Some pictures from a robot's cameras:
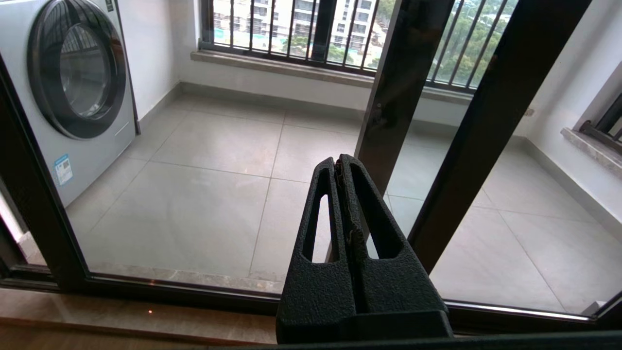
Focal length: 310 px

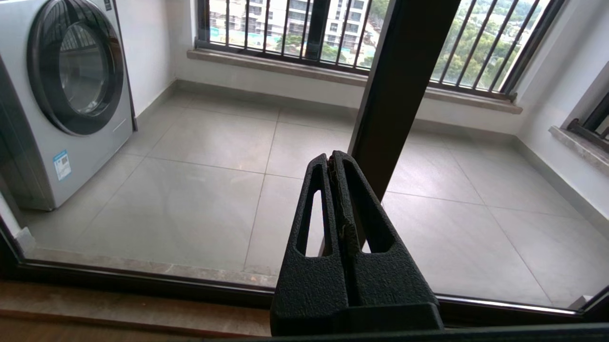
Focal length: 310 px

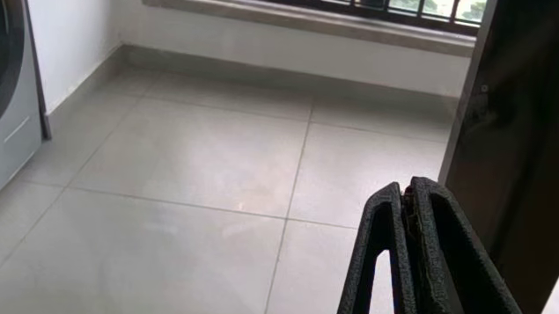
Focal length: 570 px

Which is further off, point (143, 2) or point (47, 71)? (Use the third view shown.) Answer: Point (143, 2)
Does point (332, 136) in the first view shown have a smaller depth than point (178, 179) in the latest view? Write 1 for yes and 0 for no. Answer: 0
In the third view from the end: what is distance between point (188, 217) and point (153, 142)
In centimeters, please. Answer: 54 cm
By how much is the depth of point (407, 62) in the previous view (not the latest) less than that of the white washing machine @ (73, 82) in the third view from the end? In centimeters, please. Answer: 48 cm
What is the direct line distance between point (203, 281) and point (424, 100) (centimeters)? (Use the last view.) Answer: 118 cm
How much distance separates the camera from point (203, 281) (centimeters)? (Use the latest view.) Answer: 130 cm
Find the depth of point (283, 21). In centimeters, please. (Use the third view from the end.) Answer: 203 cm
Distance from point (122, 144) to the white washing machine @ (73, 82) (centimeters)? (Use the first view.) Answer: 39 cm
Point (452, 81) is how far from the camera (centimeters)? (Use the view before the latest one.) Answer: 227 cm
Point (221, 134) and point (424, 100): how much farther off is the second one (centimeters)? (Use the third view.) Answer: 30 cm
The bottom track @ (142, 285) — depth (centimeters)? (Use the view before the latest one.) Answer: 92 cm
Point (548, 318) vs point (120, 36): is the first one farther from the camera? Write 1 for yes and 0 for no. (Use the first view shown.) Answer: 0
